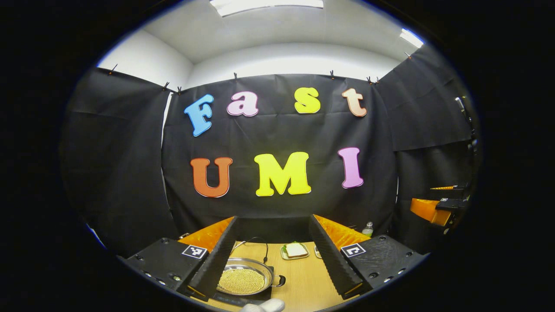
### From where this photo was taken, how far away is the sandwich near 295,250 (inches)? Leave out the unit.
22.1

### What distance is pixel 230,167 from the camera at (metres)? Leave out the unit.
0.807

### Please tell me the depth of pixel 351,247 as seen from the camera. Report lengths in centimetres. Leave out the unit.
6.2

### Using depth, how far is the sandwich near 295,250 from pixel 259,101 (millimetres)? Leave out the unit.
1033

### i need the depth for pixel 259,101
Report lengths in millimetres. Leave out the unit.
849

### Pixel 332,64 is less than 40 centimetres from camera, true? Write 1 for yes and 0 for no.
0

